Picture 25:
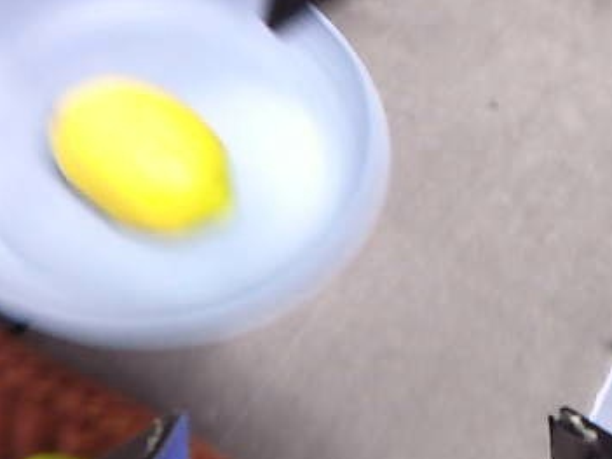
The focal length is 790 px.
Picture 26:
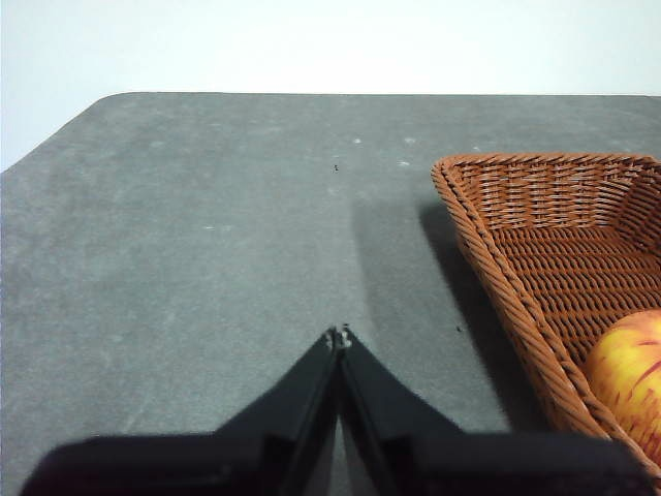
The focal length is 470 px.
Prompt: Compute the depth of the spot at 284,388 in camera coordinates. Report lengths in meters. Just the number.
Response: 0.095

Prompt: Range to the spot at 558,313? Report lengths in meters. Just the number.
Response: 0.301

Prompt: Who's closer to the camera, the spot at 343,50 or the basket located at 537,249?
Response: basket located at 537,249

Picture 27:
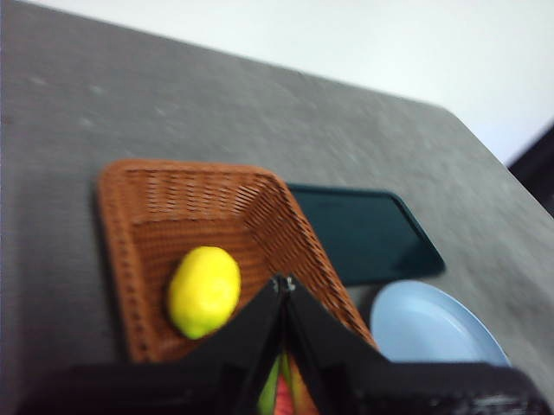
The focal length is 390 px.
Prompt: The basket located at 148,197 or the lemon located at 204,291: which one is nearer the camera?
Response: lemon

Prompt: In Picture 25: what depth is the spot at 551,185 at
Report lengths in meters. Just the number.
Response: 0.443

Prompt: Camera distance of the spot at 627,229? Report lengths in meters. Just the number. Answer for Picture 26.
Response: 0.378

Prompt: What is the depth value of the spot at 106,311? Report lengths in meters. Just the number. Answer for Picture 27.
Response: 0.322

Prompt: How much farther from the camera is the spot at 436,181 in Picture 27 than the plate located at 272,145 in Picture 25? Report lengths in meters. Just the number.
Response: 0.370

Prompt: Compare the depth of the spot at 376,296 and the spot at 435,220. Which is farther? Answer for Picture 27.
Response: spot at 435,220

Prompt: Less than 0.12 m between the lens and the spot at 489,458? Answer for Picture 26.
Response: Yes.

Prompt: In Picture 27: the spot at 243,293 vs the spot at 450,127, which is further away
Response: spot at 450,127

